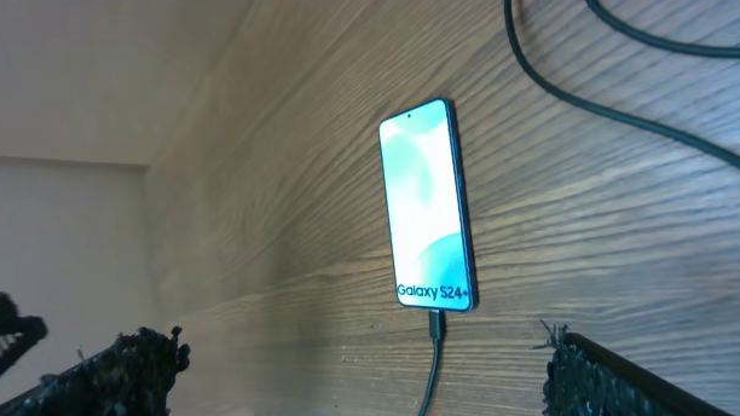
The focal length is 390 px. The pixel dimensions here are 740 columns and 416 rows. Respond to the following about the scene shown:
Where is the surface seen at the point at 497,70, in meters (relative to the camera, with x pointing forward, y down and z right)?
(0.266, -0.093, 0.086)

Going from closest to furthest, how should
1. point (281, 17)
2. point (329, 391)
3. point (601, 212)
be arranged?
point (601, 212), point (329, 391), point (281, 17)

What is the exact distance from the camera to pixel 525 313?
0.848 feet

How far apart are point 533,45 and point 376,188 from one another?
0.556 feet

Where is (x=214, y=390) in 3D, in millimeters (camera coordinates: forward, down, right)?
(680, 319, -272)

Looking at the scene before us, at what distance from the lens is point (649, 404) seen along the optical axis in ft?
0.213

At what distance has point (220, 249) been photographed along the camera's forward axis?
629 mm

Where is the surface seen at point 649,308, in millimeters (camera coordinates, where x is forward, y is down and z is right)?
(208, 54, 149)

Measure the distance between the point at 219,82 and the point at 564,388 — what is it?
638mm

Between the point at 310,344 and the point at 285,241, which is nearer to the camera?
the point at 310,344

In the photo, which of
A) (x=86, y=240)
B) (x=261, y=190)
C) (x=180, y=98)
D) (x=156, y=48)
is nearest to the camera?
(x=261, y=190)

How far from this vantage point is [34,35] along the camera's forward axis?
0.509 metres

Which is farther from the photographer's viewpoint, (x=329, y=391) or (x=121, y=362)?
(x=329, y=391)

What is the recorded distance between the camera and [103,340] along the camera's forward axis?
83.9cm

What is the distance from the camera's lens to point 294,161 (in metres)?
0.458

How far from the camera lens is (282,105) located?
472mm

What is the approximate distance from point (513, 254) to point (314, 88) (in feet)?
0.896

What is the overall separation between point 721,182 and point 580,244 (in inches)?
2.80

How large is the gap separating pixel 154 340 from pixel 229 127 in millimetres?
549

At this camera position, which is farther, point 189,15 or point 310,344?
point 189,15

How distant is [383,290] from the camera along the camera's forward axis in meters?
0.356

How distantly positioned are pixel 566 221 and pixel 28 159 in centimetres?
101.5

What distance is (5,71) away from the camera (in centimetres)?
55.9
